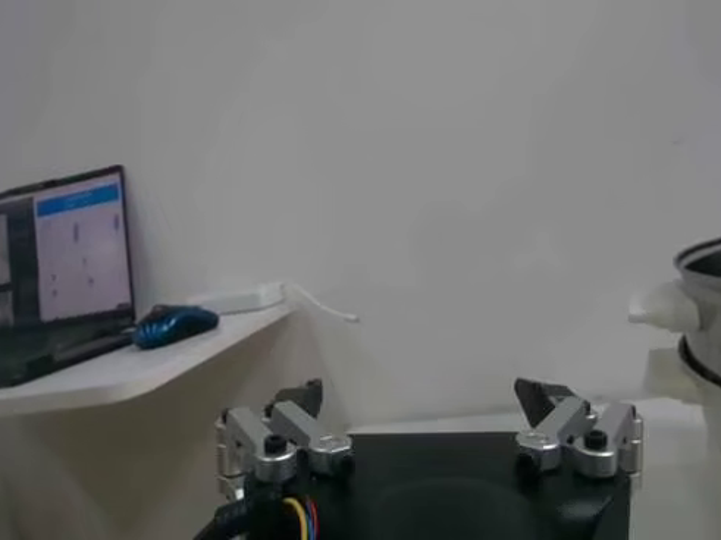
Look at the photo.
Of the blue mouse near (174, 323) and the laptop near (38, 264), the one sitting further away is the laptop.
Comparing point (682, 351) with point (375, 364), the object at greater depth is point (375, 364).
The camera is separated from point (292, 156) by 69.5 centimetres.
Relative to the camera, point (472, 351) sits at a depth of 66.5 centimetres.
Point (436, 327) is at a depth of 67.3 centimetres.
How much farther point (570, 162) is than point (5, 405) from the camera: 17.2 centimetres.
